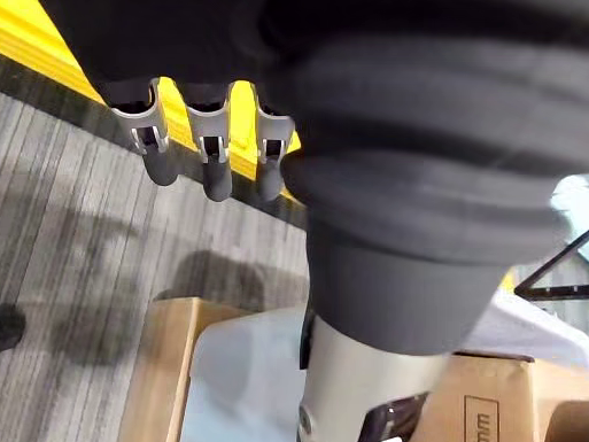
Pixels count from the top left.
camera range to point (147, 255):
57.2 cm
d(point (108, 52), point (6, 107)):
56.4 cm
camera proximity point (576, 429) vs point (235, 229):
point (576, 429)
